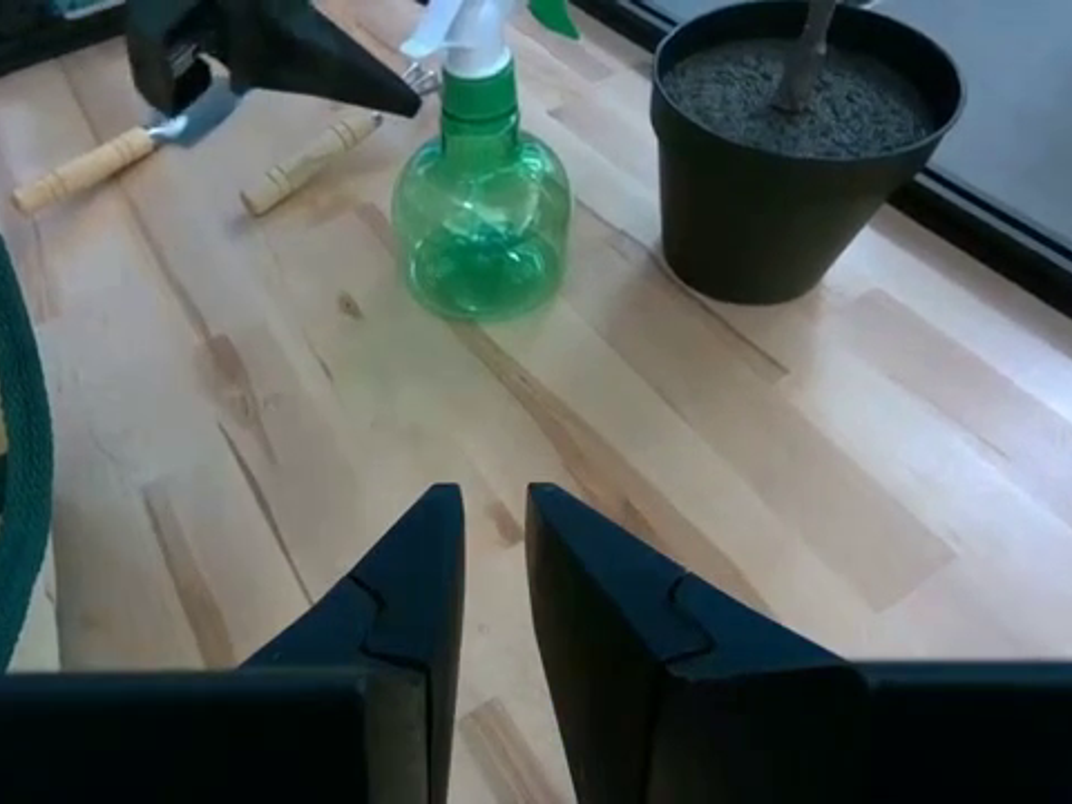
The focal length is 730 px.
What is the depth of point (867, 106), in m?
0.303
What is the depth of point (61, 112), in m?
0.507
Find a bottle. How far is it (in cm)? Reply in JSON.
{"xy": [483, 188], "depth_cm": 32.2}
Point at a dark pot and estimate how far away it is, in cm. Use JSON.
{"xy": [767, 211], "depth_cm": 29.3}
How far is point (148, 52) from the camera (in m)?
0.263
